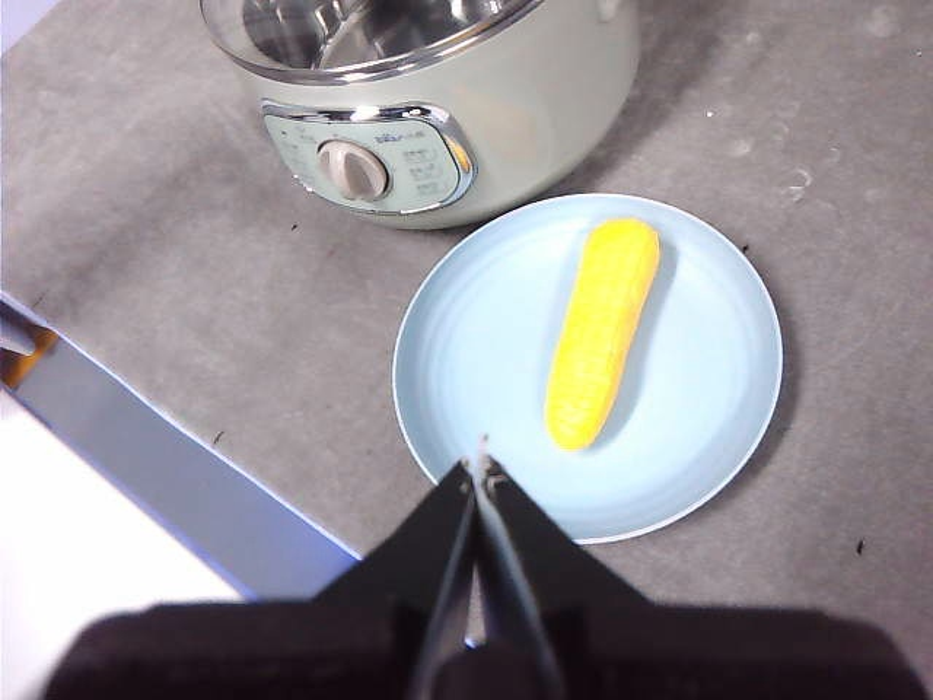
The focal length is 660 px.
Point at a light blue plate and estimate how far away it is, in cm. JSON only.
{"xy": [715, 410], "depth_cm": 32.7}
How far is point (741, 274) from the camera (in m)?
0.342
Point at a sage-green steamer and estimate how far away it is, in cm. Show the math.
Pixel: (540, 110)
Opposite edges: (261, 115), (617, 115)
Size in the image = 617 − 261 = 356 px
Real size ≈ 20.5 cm
Distance from the camera = focal length × real size ÷ size in the image = 660 × 20.5 ÷ 356 = 38.0 cm
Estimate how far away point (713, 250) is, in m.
0.355
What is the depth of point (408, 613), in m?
0.065
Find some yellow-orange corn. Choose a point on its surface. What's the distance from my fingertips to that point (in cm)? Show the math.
Where the fingertips would meet: at (477, 475), depth ≈ 13.4 cm
Yellow-orange corn: at (601, 330), depth ≈ 32.5 cm
Ahead = object depth − fingertip depth = 32.5 − 13.4 = 19.1 cm
Right of the fingertips ≈ 6.1 cm
Down from the fingertips ≈ -3.5 cm
Straight-line distance = √(ahead² + right² + down²) = √(19.1² + 6.1² + (-3.5)²) = 20.4 cm
